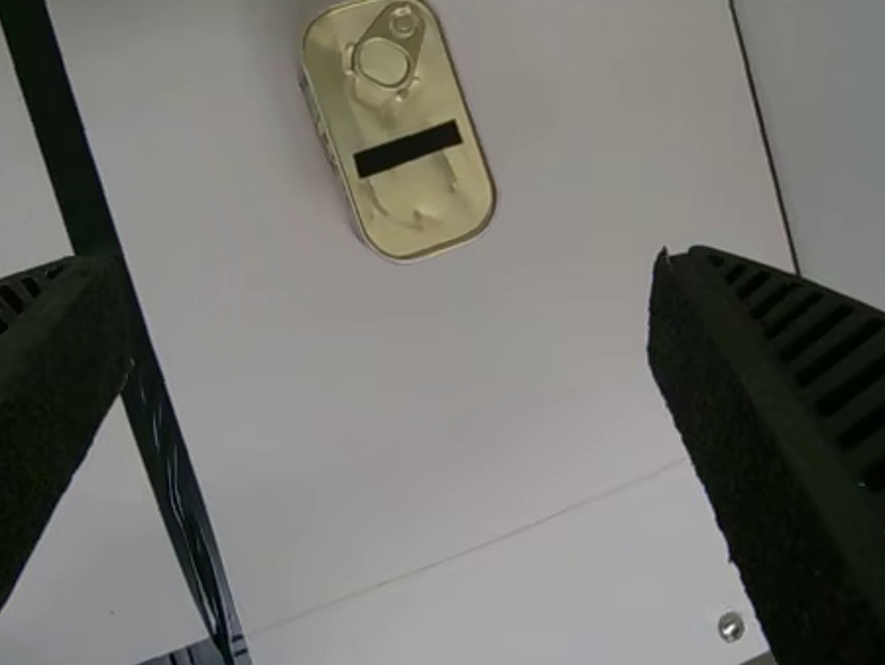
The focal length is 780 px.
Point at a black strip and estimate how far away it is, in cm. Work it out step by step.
Pixel: (408, 150)
Edges: (358, 167), (458, 131)
Apparent size = √((458 − 358)² + (167 − 131)²) = 106 px
Real size ≈ 4.1 cm
Distance from the camera = focal length × real size ÷ apparent size = 780 × 4.1 ÷ 106 = 30.2 cm
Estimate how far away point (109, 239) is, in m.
0.316
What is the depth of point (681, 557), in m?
0.374
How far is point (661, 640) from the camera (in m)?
0.372
